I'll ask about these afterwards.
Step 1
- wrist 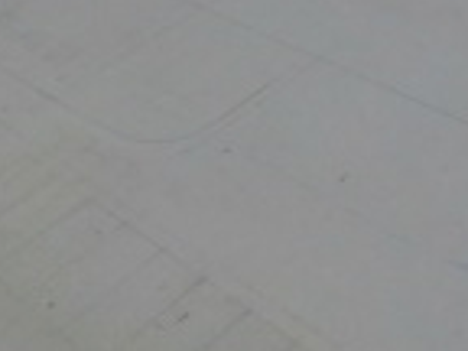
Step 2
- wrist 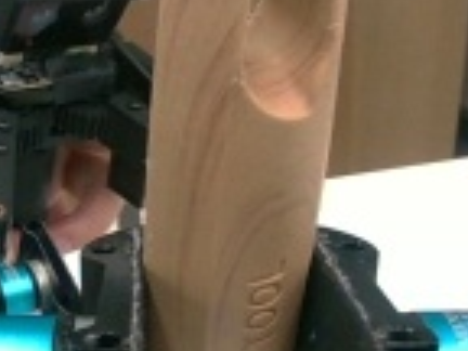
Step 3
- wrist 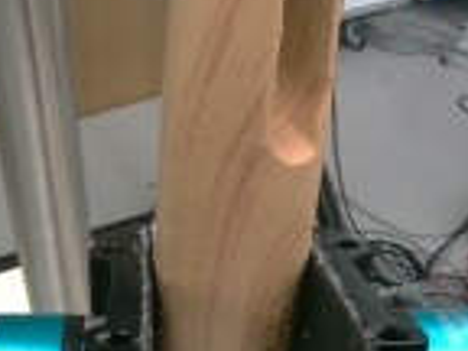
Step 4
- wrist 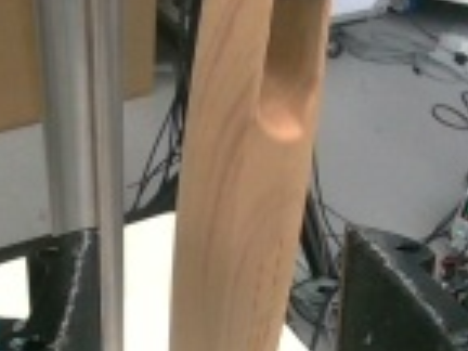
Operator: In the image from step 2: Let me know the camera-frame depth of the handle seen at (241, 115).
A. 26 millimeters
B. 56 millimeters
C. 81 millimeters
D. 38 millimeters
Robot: C
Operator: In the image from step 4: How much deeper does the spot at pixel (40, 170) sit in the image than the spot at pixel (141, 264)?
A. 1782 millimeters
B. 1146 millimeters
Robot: B
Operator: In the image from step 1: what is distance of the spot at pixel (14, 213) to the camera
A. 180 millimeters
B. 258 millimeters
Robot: B
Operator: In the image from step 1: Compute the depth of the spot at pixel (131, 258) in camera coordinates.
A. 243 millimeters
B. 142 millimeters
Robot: A
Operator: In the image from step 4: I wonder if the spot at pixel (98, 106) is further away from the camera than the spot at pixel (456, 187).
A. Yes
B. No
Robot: B
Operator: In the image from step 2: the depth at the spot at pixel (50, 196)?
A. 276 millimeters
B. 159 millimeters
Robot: A
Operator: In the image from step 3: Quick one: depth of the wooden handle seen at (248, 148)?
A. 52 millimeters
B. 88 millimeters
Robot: B
